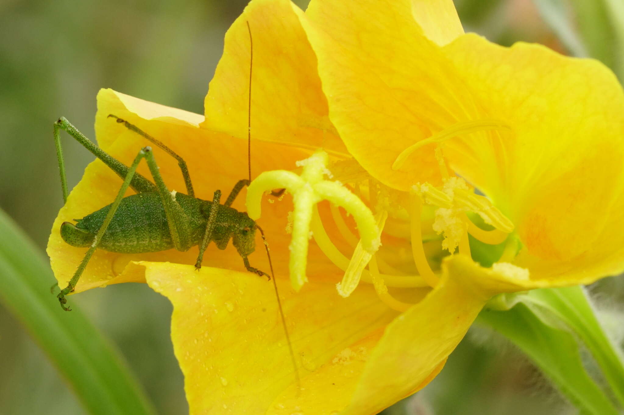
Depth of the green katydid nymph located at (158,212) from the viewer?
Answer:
I'd estimate 7.1 centimetres.
